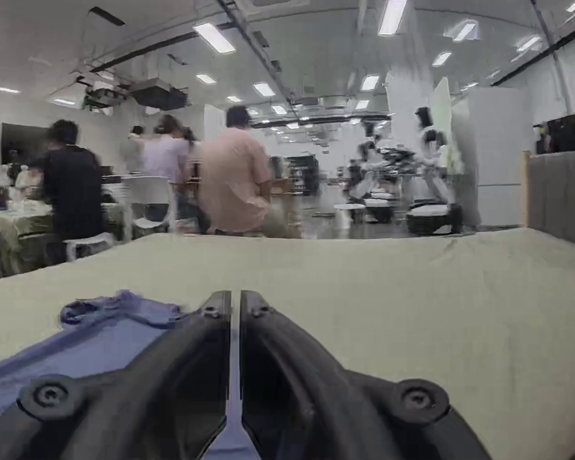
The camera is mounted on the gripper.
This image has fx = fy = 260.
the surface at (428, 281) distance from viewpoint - 65.0 cm
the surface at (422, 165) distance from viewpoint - 282.2 cm
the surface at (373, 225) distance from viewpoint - 370.8 cm
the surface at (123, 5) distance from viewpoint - 322.8 cm
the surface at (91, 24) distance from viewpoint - 337.1 cm
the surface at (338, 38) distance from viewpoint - 568.7 cm
